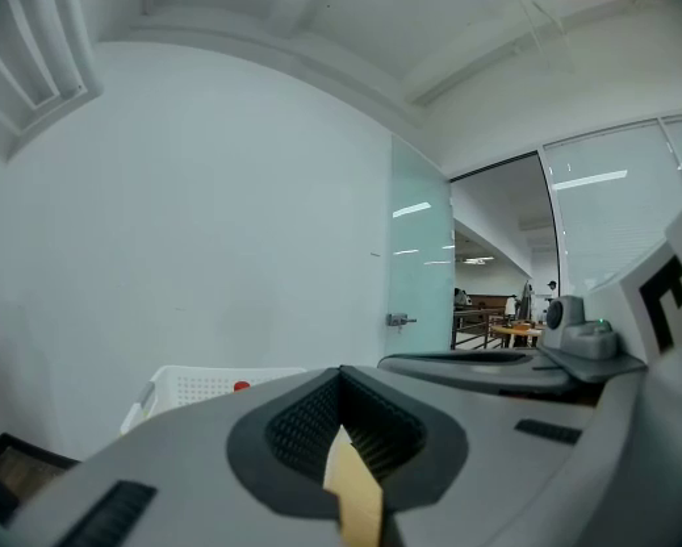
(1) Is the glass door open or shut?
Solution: The glass door is open.
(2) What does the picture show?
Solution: A wide-angle view over a grey gripper shows a white basket with something red in it, a plain white wall, and a glass door leading to another room with a round table.
(3) Estimate depth: the basket seen at 188,387. Measure in cm. Roughly is fine. Spell it out.
Solution: thirty-seven centimetres
(4) Find the real distance, not the image one, between the spot at 298,257 and the basket seen at 188,387. Measure in cm. Roughly is fine. Spell it out.
Solution: seventy-six centimetres
(5) The spot at 300,175 — depth? Measure in cm. Roughly is fine. Spell it out.
Solution: one hundred three centimetres
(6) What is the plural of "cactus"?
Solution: Cacti or cactuses
(7) Which is further off, the spot at 397,246 or the spot at 279,213?
Solution: the spot at 397,246
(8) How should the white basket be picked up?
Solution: Grip it firmly by the rim and keep it level so nothing inside spills out.
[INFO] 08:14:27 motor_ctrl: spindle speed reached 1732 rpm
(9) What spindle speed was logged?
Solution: The logged spindle speed was 1732 rpm.
